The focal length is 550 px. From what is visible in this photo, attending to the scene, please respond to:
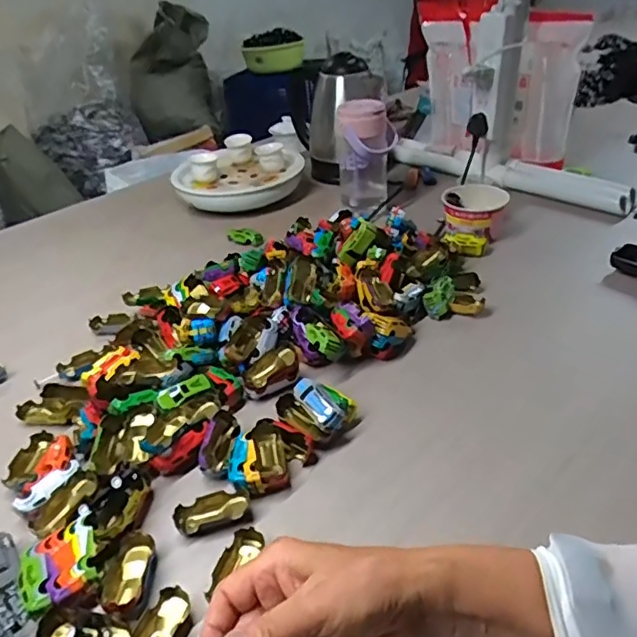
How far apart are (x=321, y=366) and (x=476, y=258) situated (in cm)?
30.7

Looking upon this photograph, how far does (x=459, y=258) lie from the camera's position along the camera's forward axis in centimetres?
80.9

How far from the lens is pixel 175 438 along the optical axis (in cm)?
53.2

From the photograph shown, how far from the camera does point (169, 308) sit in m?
0.69

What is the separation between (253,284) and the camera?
735mm

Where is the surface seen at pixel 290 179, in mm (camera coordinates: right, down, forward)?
(-54, -268, 1058)

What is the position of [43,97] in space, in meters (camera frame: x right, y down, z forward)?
(-1.078, -0.865, 2.154)

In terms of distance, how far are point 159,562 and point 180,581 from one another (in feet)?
0.08

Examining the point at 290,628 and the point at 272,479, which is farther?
the point at 272,479

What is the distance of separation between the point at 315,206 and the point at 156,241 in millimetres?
294

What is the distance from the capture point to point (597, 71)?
119.6 centimetres

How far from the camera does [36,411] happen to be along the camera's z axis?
0.61 metres

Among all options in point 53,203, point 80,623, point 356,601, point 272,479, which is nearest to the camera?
point 356,601

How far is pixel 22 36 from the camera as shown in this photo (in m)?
2.00

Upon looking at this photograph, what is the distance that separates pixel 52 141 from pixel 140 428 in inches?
82.88

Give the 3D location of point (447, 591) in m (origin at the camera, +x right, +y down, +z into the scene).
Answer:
(0.074, 0.156, 0.314)

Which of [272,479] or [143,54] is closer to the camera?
[272,479]

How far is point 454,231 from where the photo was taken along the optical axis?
0.84m

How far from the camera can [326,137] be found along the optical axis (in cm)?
110.1

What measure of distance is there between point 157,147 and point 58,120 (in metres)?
0.44

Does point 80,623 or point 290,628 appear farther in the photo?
point 80,623

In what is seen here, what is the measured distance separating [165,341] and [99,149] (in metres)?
1.96

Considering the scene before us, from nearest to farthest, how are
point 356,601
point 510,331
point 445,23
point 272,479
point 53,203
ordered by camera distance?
point 356,601 → point 272,479 → point 510,331 → point 445,23 → point 53,203
